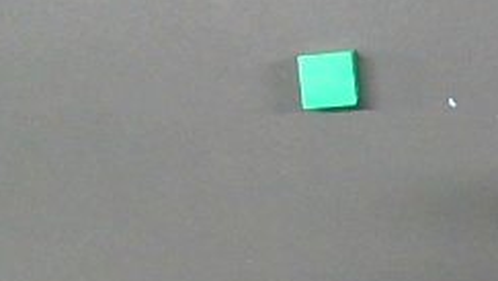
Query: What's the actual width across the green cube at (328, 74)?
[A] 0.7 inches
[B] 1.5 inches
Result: B
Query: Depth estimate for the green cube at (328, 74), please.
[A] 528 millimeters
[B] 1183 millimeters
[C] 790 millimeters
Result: A
